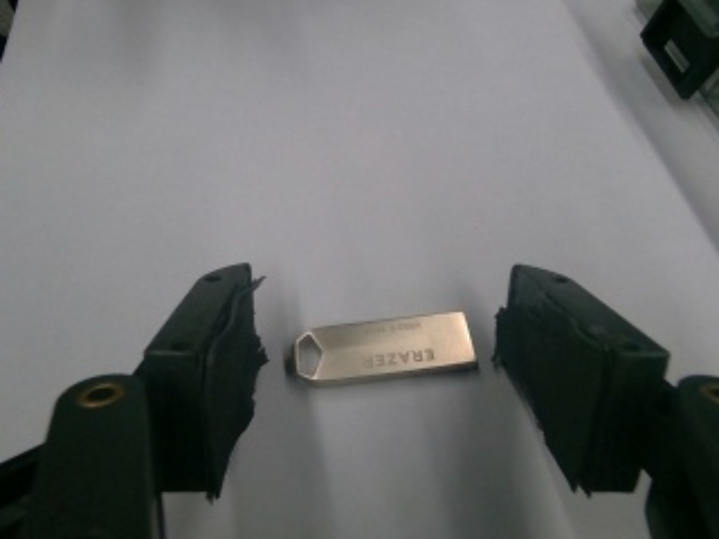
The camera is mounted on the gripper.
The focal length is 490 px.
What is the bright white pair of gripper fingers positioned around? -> The gripper fingers are black rather than white, and they are on either side of a small metal USB stick.
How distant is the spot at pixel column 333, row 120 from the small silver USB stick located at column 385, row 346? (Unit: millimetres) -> Close to 70 millimetres.
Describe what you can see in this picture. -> A small metallic USB stick lies on a plain, pale surface between two dark gripper fingers with ragged inner edges. Part of a dark object with a small light label is visible in the top right corner.
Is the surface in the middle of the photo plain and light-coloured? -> Yes, it's plain and pale.
